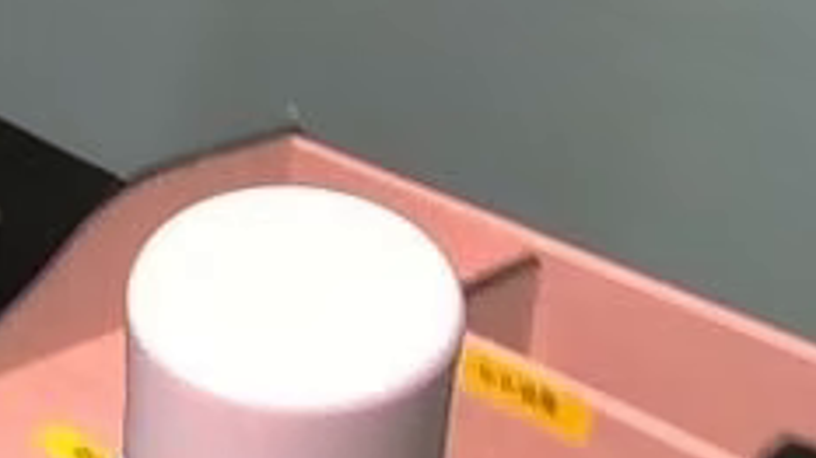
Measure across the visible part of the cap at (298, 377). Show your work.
Physical size ≈ 3.1 cm
Endpoints: (126, 356), (449, 396)
Size in the image = √((449 − 126)² + (396 − 356)²) = 325 px
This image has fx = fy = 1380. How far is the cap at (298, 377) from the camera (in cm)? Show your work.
Distance = focal length × physical size / size in the image = 1380 × 3.1 / 325 = 13.2 cm
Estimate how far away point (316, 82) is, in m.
0.69
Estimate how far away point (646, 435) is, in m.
0.35
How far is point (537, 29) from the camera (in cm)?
59.1
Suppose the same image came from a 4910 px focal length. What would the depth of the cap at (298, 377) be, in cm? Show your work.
Distance = focal length × physical size / size in the image = 4910 × 3.1 / 325 = 46.8 cm
